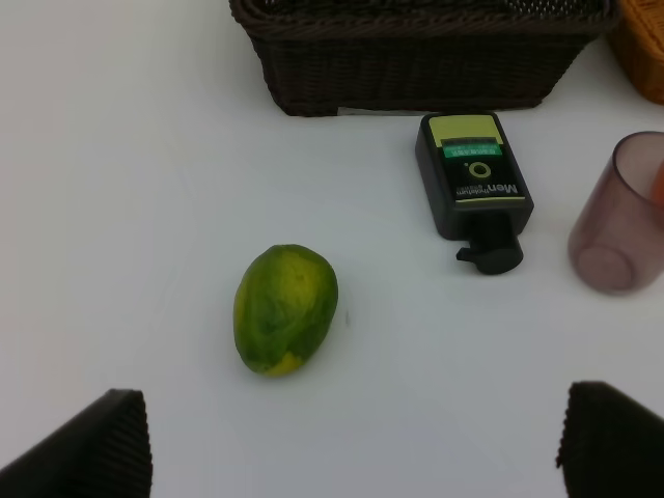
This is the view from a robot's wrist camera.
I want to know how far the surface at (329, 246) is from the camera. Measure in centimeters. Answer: 45 centimeters
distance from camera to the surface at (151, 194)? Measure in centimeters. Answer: 47 centimeters
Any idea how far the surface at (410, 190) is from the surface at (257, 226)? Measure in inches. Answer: 5 inches
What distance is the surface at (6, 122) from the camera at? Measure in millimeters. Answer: 503 millimeters
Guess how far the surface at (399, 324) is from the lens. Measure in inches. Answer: 17 inches
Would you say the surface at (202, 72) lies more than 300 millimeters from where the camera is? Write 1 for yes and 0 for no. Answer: 1
